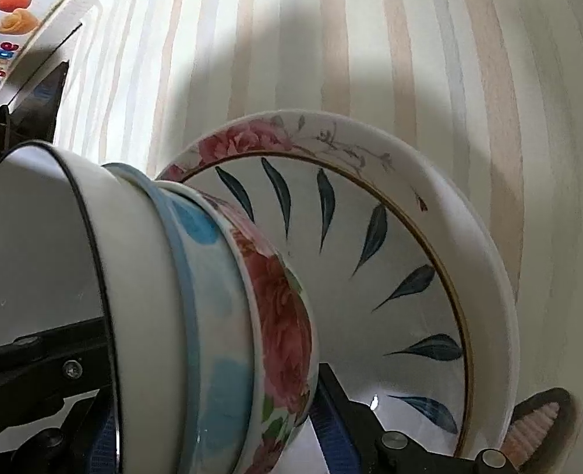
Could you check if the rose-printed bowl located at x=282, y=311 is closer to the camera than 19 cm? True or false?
true
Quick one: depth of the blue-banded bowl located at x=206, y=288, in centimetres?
around 7.6 cm
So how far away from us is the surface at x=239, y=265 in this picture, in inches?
around 3.4 in
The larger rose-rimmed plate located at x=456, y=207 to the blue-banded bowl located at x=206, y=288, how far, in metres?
around 0.070 m
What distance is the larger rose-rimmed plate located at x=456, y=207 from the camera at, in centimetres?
around 9.3 cm
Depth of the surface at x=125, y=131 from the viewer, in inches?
around 10.4 in
